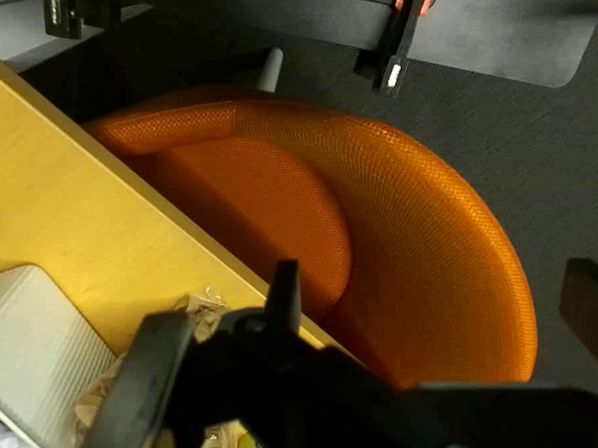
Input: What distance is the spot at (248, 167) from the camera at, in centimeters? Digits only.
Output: 81.3
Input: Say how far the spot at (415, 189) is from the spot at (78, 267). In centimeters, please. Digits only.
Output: 36.4
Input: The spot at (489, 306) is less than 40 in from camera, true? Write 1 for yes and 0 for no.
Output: 1
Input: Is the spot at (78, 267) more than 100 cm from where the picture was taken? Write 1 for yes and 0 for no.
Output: 0
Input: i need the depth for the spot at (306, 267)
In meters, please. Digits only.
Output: 0.913
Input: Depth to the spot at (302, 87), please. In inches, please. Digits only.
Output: 46.7
